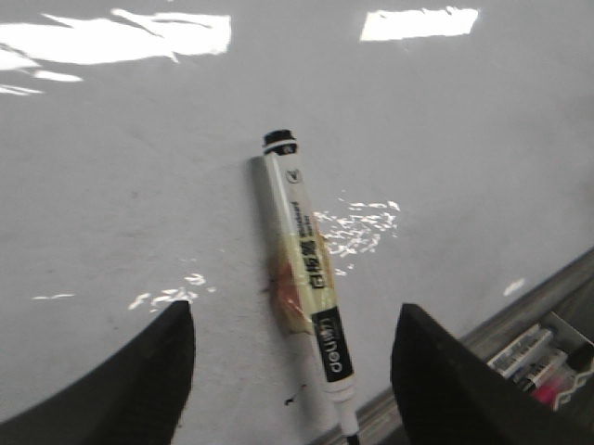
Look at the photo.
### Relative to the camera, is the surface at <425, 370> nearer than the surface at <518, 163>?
Yep.

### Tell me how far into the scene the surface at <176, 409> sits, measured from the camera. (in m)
Approx. 0.100 m.

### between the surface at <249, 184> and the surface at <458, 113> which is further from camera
The surface at <458, 113>.

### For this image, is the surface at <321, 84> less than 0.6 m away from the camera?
Yep.

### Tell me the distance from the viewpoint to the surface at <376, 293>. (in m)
Approx. 0.239 m.

